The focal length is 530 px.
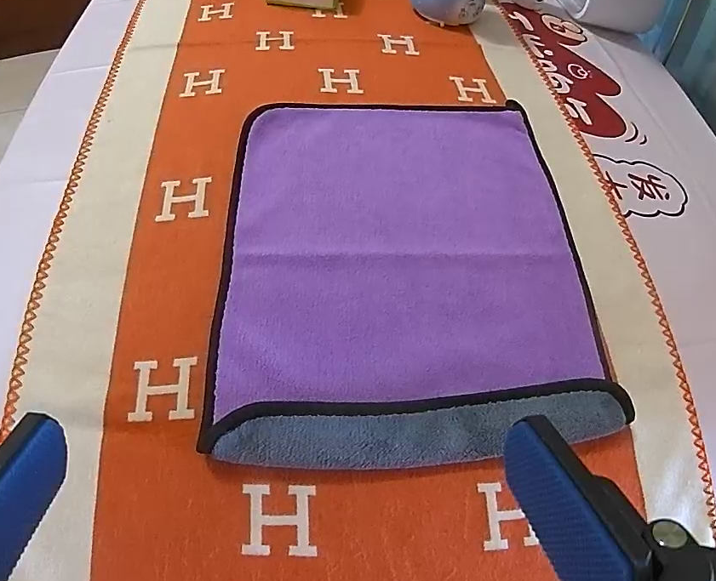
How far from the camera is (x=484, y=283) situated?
0.400 meters

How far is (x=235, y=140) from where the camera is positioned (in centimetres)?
46.9

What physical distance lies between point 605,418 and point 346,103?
0.381 meters

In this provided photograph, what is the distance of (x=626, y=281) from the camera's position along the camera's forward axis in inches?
16.57

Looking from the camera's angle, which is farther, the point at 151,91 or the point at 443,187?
the point at 151,91

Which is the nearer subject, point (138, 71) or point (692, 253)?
point (692, 253)

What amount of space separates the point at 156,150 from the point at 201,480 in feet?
1.018

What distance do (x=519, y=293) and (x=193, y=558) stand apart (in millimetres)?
299

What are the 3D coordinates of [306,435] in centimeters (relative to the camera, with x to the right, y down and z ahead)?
(-2.9, 8.6, 30.1)

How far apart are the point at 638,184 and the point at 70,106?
62.1cm

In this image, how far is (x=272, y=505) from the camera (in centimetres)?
29.9

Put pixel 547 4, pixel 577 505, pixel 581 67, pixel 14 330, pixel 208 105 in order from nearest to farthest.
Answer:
pixel 577 505 → pixel 14 330 → pixel 208 105 → pixel 581 67 → pixel 547 4

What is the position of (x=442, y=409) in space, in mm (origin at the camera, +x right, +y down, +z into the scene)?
(55, 76, 328)

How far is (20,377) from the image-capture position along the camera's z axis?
12.59 inches

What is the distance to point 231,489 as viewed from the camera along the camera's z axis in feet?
0.990

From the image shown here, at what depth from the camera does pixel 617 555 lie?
0.070 metres

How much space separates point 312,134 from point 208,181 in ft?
0.353

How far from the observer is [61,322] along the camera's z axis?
349 mm

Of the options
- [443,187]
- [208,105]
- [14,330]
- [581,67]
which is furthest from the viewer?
[581,67]

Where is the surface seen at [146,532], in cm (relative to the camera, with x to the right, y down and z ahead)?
(-12.5, 15.1, 27.9)

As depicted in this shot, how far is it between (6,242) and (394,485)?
0.375 meters

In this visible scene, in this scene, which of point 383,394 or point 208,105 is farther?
point 208,105

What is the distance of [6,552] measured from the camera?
0.070 metres
